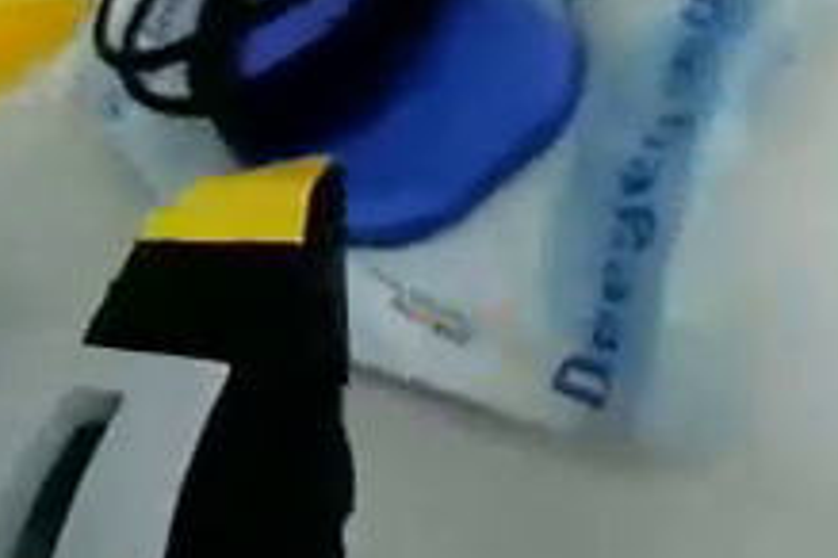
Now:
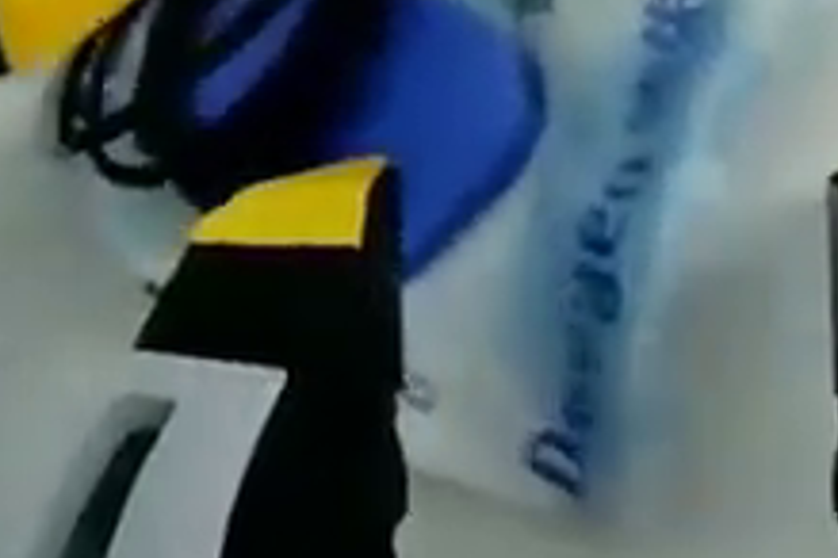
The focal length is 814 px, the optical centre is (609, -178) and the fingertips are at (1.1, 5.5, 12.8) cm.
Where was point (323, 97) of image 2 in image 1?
[371, 65]
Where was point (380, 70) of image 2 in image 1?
[431, 43]
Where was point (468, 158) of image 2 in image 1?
[511, 121]
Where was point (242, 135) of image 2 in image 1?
[283, 92]
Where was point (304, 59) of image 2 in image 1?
[356, 29]
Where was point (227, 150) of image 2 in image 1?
[269, 103]
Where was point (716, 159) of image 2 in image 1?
[745, 120]
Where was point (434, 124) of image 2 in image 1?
[480, 90]
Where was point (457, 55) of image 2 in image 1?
[506, 30]
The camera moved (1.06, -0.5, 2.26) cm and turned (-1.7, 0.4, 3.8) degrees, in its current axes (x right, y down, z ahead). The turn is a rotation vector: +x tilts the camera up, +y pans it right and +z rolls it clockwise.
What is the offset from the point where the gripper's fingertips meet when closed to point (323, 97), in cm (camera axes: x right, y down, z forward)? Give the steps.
In image 1: (371, 65)
Lens distortion: too large to triangulate
Depth ≈ 16.5 cm
Right of the camera ≈ -6.3 cm
Down from the camera ≈ 6.1 cm
Offset = (right, down, depth) - fingertips = (-6.3, 6.1, 16.5) - (1.1, 5.5, 12.8) = (-7.4, 0.6, 3.7) cm
Between the fingers? no
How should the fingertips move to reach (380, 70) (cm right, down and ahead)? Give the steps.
In image 1: (431, 43)
Lens distortion: too large to triangulate
Depth ≈ 16.6 cm
Right of the camera ≈ -5.0 cm
Down from the camera ≈ 5.4 cm
Offset = (right, down, depth) - fingertips = (-5.0, 5.4, 16.6) - (1.1, 5.5, 12.8) = (-6.1, -0.1, 3.8) cm
Between the fingers? no
